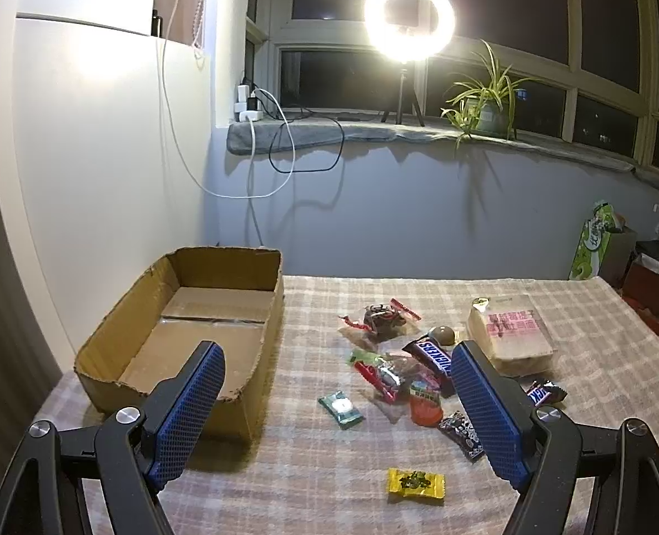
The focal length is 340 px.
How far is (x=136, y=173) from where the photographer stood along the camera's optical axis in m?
0.48

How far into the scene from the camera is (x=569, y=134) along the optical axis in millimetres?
1431

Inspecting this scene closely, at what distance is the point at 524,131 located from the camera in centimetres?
147.0

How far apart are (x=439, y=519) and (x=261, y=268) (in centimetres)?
36.7

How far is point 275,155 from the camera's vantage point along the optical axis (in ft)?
2.73

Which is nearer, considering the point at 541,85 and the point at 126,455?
the point at 126,455

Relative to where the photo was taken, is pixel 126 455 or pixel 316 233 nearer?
pixel 126 455

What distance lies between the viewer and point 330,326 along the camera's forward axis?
41.6 centimetres

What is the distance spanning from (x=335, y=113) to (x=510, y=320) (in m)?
1.36

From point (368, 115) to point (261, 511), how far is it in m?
1.53

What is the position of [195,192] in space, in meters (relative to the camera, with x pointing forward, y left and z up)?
(0.740, 0.313, 0.171)

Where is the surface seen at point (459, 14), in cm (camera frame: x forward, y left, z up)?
(121.6, -61.5, 120.4)

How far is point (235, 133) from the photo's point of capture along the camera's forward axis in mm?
796

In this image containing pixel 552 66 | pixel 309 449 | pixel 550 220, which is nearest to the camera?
pixel 309 449

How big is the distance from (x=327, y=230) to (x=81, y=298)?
66.5cm

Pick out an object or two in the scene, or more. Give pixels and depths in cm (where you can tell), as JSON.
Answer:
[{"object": "green candy", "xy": [340, 406], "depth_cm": 29.6}, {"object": "yellow candy", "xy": [415, 484], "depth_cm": 21.9}, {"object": "open cardboard box", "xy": [189, 329], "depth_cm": 38.9}, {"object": "ring light", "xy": [409, 18]}]

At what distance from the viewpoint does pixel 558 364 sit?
335 mm

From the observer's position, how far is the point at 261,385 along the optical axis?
0.30 meters
